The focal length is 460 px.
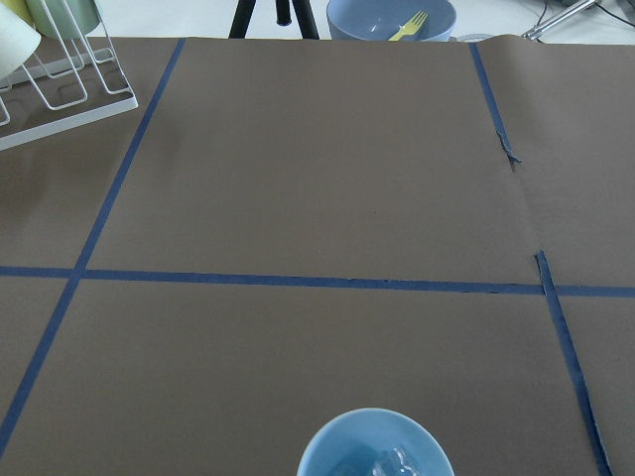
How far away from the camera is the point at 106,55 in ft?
1.981

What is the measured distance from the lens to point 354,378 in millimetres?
339

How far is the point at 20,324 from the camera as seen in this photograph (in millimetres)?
369

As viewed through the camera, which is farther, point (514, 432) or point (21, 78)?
point (21, 78)

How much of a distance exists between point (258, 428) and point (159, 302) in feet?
0.442

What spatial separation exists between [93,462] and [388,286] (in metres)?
0.250

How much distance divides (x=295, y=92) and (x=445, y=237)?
0.878 ft

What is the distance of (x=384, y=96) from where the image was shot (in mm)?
553

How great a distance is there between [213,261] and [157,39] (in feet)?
1.310

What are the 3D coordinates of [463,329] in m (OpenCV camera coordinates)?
(0.115, 0.070, 0.363)

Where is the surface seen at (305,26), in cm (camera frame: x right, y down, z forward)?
(-1.8, -30.5, 65.5)

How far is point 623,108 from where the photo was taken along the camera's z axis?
535mm

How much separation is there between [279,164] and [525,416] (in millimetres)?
319

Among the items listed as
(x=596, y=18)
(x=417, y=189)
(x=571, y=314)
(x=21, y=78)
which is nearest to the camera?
(x=571, y=314)

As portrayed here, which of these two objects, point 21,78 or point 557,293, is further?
point 21,78

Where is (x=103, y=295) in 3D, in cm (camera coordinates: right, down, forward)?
(-17.9, 4.6, 38.6)

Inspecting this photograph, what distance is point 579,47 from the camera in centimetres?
61.8

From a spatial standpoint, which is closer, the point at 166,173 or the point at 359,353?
the point at 359,353

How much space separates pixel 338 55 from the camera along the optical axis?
0.610m

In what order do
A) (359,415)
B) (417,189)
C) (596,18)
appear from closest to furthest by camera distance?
1. (359,415)
2. (417,189)
3. (596,18)

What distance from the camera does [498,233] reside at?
0.423 meters

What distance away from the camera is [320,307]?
0.376m

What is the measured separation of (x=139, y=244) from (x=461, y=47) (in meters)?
0.486
